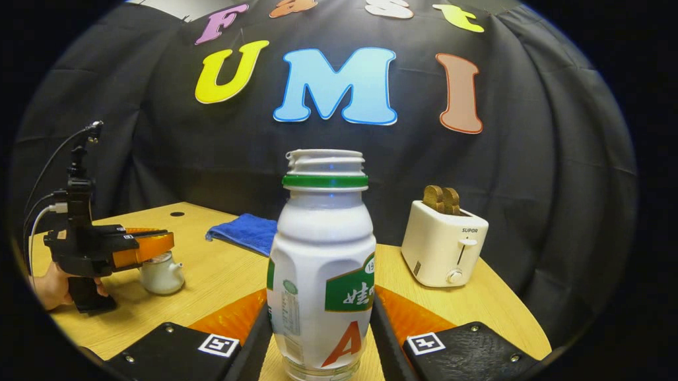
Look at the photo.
Find the depth of pixel (x=322, y=322). Give it in cm. Answer: 8.2
From the camera, how far is the table at pixel (x=214, y=279), in cm? Answer: 30.6
Is the separation between pixel (x=178, y=62) and the camera under 40 cm? (Y/N) Answer: N
Tell me the distance from the viewpoint to the teapot at pixel (x=160, y=273). Give it in cm. Answer: 20.2
Is pixel (x=176, y=244) nearer to the point the photo was taken from than pixel (x=284, y=160)? (Y/N) Answer: Y
Would pixel (x=279, y=148) be more than 80 cm from the camera in this shot? (Y/N) Answer: N
which one closer to camera, pixel (x=389, y=333) or pixel (x=280, y=113)? Answer: pixel (x=389, y=333)
